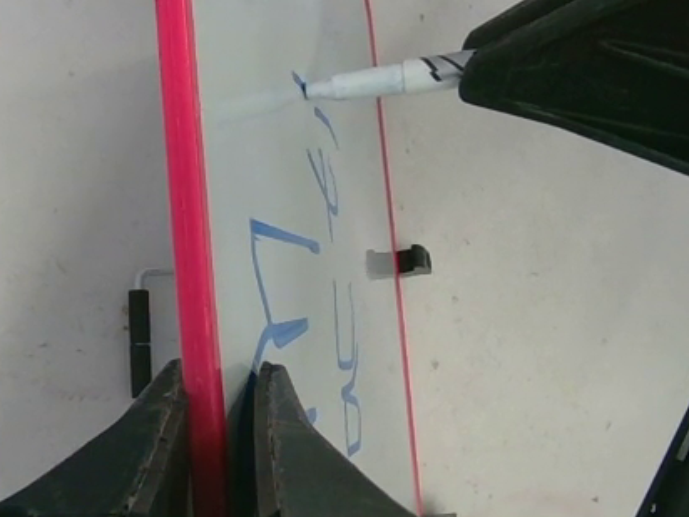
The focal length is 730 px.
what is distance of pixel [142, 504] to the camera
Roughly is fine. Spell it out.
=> Eight centimetres
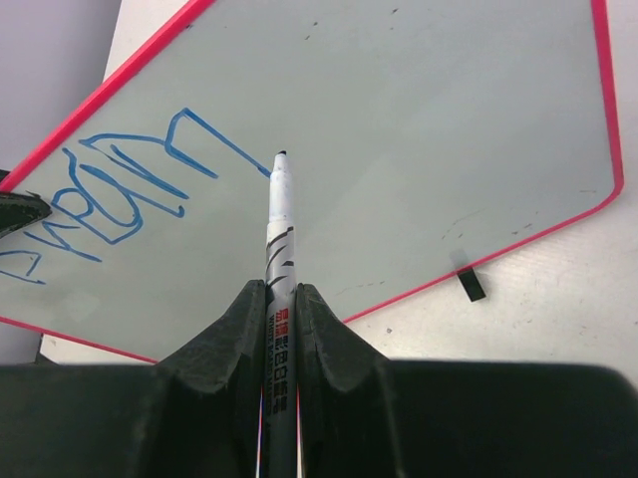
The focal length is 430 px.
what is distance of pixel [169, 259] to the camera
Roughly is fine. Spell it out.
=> Twenty-nine centimetres
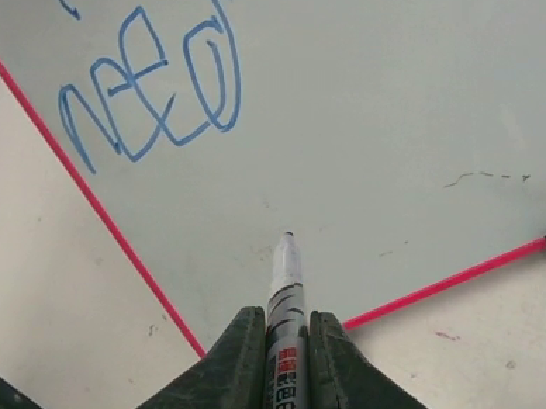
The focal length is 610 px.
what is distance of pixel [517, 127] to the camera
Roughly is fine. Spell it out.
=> Thirty-one centimetres
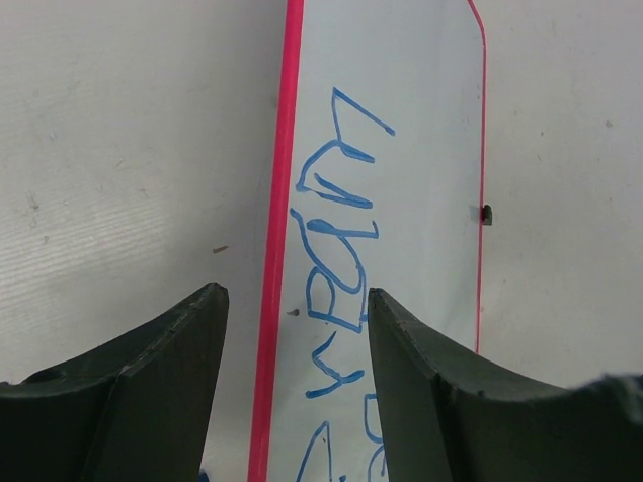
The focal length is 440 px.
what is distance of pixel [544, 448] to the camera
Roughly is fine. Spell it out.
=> Four centimetres
